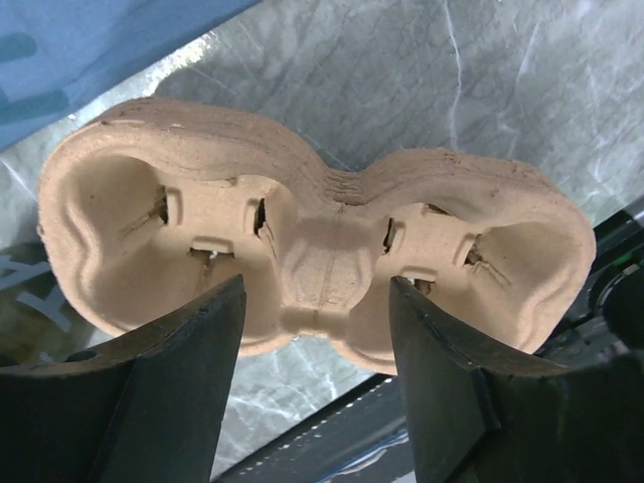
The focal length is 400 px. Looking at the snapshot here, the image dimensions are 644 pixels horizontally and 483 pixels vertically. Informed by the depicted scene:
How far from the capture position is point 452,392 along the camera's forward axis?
0.071 m

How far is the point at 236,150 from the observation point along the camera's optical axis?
130 millimetres

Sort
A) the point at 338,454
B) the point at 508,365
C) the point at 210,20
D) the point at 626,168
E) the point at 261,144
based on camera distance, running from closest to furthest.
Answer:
1. the point at 508,365
2. the point at 261,144
3. the point at 210,20
4. the point at 626,168
5. the point at 338,454

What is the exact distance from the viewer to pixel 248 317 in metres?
0.186

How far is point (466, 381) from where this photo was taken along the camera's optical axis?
0.064 m

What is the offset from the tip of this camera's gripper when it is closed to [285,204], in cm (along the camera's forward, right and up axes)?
(1.6, -1.3, 3.3)

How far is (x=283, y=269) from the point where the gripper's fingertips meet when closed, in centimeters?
1.9

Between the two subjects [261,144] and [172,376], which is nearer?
[172,376]

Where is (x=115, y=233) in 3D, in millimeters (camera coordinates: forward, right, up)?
(162, -89, 2)

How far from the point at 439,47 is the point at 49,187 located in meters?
0.168

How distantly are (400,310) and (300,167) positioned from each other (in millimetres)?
61

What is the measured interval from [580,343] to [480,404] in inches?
10.65

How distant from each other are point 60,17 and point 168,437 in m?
0.179

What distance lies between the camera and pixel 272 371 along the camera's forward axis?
29.7 cm

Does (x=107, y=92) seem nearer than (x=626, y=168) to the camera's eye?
Yes

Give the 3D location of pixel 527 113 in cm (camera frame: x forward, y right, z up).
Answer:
(19.6, 9.9, 6.3)

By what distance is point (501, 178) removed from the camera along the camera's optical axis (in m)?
0.149

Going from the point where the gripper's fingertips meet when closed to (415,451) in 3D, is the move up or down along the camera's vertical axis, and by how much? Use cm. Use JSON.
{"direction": "down", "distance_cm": 3.7}

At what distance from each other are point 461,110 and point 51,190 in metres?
0.177

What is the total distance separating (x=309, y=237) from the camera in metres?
0.154

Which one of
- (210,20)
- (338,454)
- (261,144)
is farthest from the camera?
(338,454)

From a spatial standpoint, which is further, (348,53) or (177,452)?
(348,53)

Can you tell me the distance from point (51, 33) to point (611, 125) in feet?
0.878

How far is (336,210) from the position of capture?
149 mm

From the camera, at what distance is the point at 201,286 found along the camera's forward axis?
190 mm

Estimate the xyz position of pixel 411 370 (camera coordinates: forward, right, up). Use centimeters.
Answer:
(10.7, 2.2, -3.6)

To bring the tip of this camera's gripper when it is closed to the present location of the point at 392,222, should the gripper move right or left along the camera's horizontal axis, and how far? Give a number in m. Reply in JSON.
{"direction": "right", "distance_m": 0.036}
